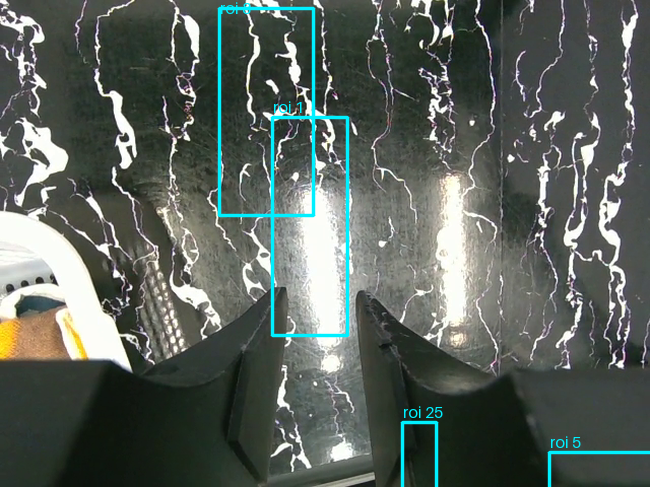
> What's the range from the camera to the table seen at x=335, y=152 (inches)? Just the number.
12.2
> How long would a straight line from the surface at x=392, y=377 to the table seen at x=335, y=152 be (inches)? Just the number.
10.2
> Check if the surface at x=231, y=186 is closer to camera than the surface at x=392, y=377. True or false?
false
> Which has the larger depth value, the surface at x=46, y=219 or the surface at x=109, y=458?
surface at x=46, y=219
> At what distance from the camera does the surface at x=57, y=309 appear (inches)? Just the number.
10.4
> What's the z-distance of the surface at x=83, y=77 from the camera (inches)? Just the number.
10.4
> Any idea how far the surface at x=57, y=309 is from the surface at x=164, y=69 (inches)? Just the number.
7.1
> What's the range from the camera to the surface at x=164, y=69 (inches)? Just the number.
10.8
